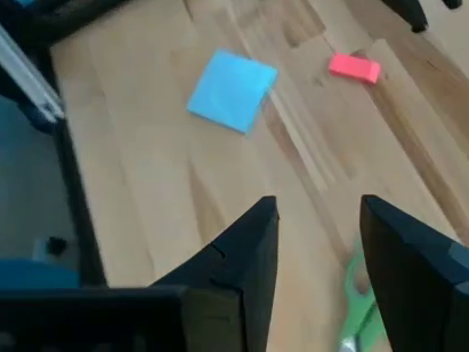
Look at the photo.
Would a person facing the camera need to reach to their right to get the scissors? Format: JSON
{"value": "no"}

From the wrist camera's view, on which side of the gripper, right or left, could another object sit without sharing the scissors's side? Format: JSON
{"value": "left"}

